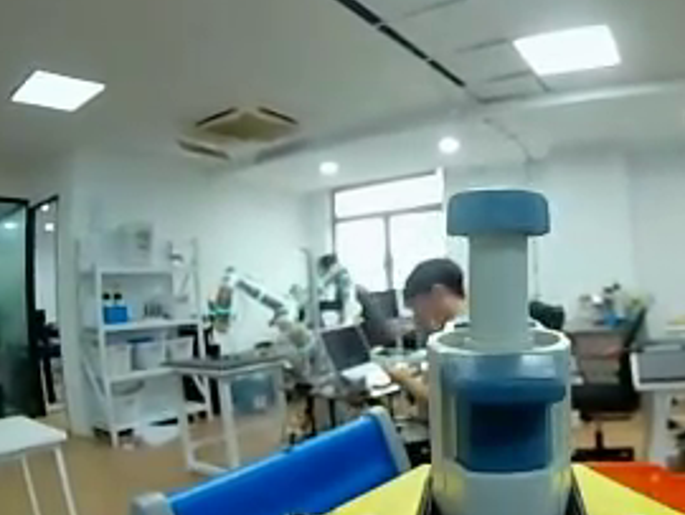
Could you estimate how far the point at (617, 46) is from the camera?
117.6 in.

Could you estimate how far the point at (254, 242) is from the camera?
240.9 in.

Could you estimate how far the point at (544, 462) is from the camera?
2.9 in.

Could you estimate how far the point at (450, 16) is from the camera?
110.4 in.

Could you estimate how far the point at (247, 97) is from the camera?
155.0 in.

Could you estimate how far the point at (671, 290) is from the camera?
180.4 in.

